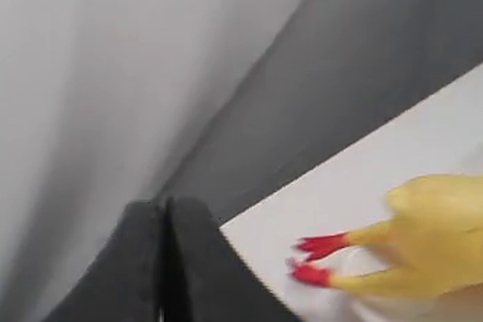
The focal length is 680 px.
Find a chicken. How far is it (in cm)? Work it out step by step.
Position in the image: (460, 230)
Edges: (448, 174), (448, 290)
Span in pixels = 290 - 174 = 116 px
Real span ≈ 8.5 cm
Depth = focal length * real span / span in pixels = 680 * 8.5 / 116 = 49.8 cm
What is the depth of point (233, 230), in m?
0.761
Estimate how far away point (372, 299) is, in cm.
57.7
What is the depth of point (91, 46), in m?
0.865
